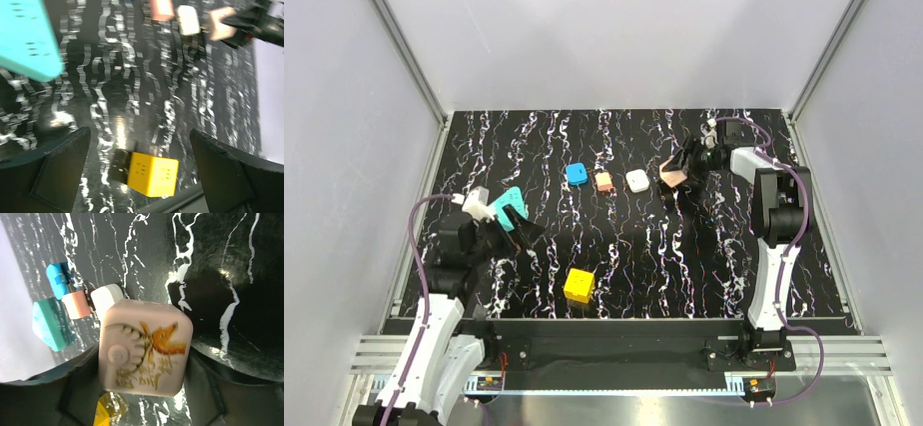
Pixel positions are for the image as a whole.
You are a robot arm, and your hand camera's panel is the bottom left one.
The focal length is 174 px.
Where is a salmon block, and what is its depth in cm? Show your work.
Location: (76, 305)
Opposite edges: (71, 292), (81, 317)
Span in pixels = √((81 - 71)² + (317 - 292)²) = 27 px
Real span ≈ 4.2 cm
Distance from the camera = focal length × real span / span in pixels = 174 × 4.2 / 27 = 27.1 cm
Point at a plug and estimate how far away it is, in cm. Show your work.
Location: (144, 350)
Opposite edges: (99, 343), (188, 352)
Span in pixels = √((188 - 99)² + (352 - 343)²) = 89 px
Real span ≈ 5.4 cm
Distance from the camera = focal length × real span / span in pixels = 174 × 5.4 / 89 = 10.6 cm
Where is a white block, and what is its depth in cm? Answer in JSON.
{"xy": [107, 297], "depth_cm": 20.4}
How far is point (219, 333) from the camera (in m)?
0.13
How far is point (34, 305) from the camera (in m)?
0.48
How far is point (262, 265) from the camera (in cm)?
9.8
